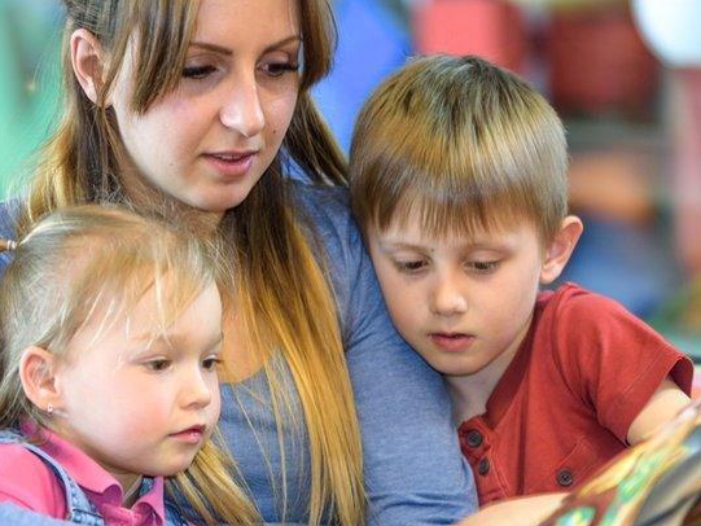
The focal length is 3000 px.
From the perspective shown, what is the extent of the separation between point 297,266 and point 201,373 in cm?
43

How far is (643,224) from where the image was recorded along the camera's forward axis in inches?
286

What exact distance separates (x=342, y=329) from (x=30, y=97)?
444 centimetres

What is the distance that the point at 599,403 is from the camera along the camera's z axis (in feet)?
9.38

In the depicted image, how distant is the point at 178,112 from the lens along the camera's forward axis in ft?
9.00

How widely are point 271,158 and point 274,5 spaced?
171 millimetres

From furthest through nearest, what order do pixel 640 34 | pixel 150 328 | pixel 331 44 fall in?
pixel 640 34 > pixel 331 44 > pixel 150 328

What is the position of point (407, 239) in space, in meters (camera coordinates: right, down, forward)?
(0.06, -0.02, 2.93)

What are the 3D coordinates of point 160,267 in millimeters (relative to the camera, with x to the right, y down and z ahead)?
(-162, 4, 2544)

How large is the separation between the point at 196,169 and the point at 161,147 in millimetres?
38

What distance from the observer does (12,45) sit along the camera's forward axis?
7349 millimetres

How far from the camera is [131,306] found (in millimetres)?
2499

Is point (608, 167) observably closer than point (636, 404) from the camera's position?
No

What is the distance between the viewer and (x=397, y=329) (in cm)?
300

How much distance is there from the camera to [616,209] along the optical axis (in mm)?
7271

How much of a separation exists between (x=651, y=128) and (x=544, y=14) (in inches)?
15.1

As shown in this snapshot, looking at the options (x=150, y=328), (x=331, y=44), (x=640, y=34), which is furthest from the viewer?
(x=640, y=34)

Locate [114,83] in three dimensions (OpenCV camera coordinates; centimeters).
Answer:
(-22, -17, 281)

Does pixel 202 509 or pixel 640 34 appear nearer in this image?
pixel 202 509

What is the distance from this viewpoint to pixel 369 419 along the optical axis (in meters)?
2.90

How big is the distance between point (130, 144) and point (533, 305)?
0.45 meters

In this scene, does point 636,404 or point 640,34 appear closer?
point 636,404

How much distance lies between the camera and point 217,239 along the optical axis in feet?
9.76
